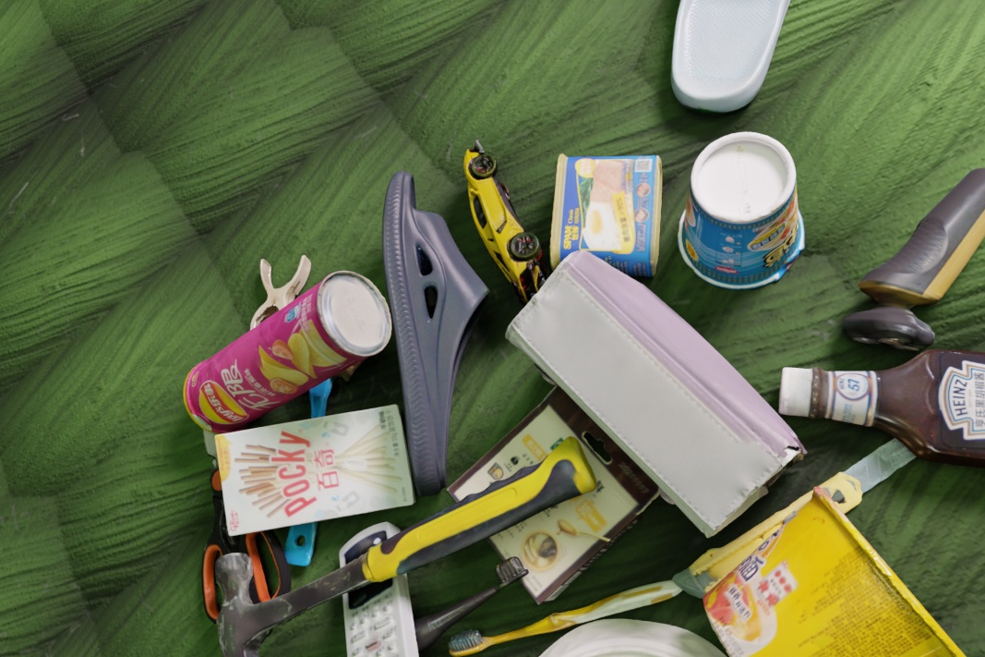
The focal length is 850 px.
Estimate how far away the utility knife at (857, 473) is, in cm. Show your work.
Edges: (681, 590), (910, 451)
Actual span across the line of sight ≈ 19.5 cm
Span in the image = sqrt((910 - 681)^2 + (590 - 451)^2) = 268 px
Depth = focal length * actual span / span in the image = 850 * 19.5 / 268 = 61.8 cm
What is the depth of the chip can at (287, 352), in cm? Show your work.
Edges: (185, 406), (384, 297)
Actual span across the line of sight ≈ 18.7 cm
Span in the image = sqrt((384 - 185)^2 + (406 - 297)^2) = 227 px
Depth = focal length * actual span / span in the image = 850 * 18.7 / 227 = 70.0 cm
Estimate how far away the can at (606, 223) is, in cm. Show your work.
Edges: (637, 155), (637, 277)
Actual span across the line of sight ≈ 10.1 cm
Span in the image = 277 - 155 = 122 px
Depth = focal length * actual span / span in the image = 850 * 10.1 / 122 = 70.4 cm
